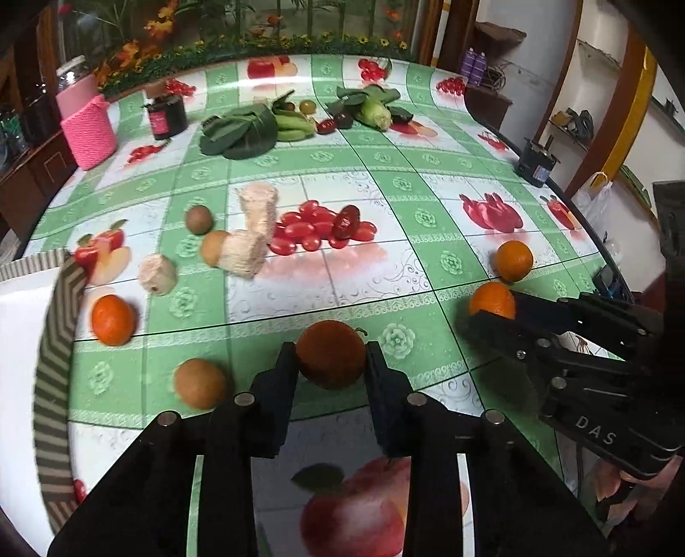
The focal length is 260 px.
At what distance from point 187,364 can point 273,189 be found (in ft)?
0.468

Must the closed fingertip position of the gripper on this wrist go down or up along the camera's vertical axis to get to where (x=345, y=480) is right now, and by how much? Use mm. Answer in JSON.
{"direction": "down", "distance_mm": 62}

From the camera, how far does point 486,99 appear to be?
103.5 cm

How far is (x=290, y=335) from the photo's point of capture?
0.146 m

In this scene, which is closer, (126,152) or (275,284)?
(275,284)

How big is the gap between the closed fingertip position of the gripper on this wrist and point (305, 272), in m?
0.059

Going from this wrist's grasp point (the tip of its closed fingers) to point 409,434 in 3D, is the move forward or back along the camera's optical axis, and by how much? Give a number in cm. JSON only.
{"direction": "back", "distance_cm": 6.3}

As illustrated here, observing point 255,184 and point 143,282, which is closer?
point 143,282

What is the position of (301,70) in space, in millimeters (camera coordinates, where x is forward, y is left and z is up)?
(368, 53, 383)

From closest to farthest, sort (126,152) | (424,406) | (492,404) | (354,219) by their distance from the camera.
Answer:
(424,406)
(492,404)
(354,219)
(126,152)

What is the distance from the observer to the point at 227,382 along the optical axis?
127mm

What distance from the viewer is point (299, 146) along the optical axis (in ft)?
0.881

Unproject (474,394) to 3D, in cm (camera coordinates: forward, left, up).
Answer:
(13.1, -8.6, -6.8)

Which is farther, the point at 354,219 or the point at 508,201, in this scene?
the point at 508,201

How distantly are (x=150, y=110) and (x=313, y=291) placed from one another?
1.137 feet

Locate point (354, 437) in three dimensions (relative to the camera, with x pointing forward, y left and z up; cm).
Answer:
(11.6, -1.2, -7.8)

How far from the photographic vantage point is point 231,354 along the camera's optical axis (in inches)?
5.36

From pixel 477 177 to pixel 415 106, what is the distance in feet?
0.827

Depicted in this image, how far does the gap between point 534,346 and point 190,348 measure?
18.0 centimetres

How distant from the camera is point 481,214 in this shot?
23.1cm

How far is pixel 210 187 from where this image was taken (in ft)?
0.709

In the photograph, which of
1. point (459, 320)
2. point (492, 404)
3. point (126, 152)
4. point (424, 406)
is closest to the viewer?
point (424, 406)

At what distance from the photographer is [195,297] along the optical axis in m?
0.154

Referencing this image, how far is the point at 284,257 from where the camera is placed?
0.580ft

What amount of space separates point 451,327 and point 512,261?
7.7cm

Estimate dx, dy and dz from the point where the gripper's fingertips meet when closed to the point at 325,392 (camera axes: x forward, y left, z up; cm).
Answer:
(-0.2, 0.2, -2.3)

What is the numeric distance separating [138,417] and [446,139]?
473 millimetres
